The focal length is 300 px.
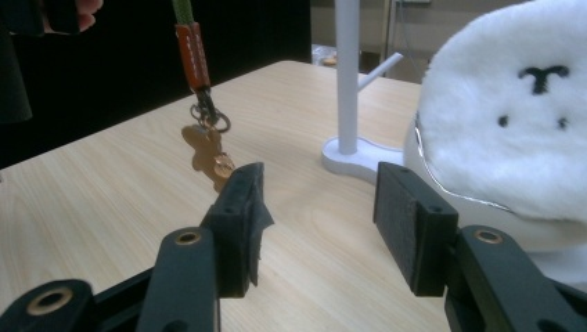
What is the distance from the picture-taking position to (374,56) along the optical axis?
1.721 meters

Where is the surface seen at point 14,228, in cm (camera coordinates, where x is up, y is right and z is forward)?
(-6.1, -26.9, 28.9)

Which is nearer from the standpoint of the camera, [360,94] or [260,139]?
[260,139]

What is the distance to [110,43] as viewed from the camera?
2.376ft

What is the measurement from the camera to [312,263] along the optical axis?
229 mm

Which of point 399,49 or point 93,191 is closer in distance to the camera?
point 93,191

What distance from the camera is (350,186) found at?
300 mm

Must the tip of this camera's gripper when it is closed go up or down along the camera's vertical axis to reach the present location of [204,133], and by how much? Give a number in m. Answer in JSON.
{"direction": "up", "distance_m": 0.027}

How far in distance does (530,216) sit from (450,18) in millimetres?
1543

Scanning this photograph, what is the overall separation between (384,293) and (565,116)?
14.7 cm

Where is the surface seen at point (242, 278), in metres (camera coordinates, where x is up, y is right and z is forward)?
(-0.029, -0.013, 0.076)

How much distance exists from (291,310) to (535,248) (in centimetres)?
15.2

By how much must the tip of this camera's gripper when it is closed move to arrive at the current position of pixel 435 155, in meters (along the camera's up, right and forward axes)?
(0.013, 0.085, 0.085)

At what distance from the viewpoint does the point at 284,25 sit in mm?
1252

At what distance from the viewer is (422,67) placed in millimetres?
1593

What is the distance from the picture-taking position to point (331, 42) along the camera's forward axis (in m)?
1.865

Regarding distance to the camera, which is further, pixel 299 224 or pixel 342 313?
pixel 299 224

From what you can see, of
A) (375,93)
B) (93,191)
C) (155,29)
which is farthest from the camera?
(155,29)

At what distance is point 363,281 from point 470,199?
3.56 inches

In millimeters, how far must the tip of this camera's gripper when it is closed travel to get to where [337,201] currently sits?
176

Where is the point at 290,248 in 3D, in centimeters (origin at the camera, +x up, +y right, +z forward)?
(-6.6, -0.2, 24.2)

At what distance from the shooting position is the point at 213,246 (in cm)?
6.7

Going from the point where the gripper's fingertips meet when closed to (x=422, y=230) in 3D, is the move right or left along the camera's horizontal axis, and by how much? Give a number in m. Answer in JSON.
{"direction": "right", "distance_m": 0.022}

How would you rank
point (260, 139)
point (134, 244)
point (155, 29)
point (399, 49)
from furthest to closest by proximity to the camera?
point (399, 49), point (155, 29), point (260, 139), point (134, 244)

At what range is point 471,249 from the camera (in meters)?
0.063

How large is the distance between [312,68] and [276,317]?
1.679ft

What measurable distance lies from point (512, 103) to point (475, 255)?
15.8 centimetres
